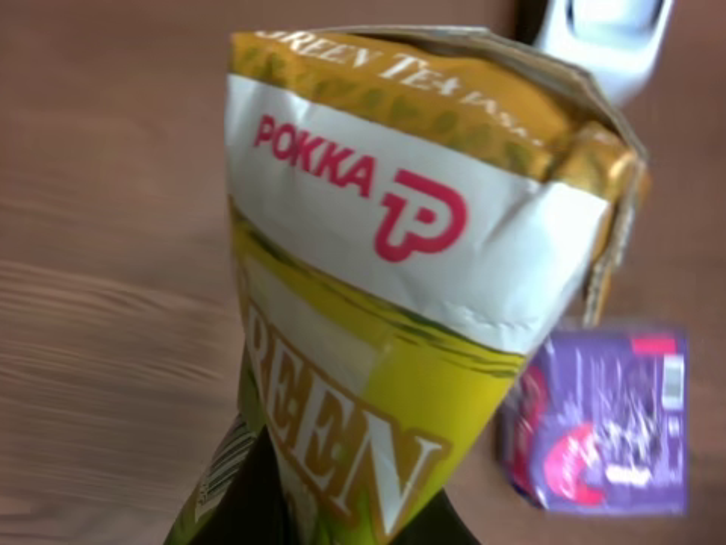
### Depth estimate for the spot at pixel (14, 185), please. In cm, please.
34.1 cm

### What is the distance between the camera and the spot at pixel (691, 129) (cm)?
46.3 cm

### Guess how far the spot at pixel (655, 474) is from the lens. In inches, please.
14.1 in

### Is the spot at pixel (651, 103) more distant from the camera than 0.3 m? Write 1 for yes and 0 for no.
1

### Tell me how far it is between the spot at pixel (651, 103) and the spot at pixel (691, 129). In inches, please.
1.8 in

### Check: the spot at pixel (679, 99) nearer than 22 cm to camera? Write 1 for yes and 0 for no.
0

